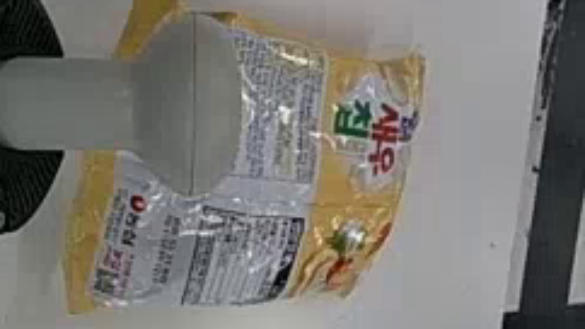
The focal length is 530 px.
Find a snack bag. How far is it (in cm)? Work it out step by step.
Position in the image: (279, 238)
Endpoints: (212, 304), (278, 29)
Size in pixels = √((278 - 212)² + (304 - 29)²) = 283 px
True size ≈ 15.2 cm
Depth = focal length × true size / size in pixels = 530 × 15.2 / 283 = 28.5 cm
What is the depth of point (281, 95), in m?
0.285
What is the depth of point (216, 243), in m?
0.272
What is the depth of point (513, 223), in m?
0.514
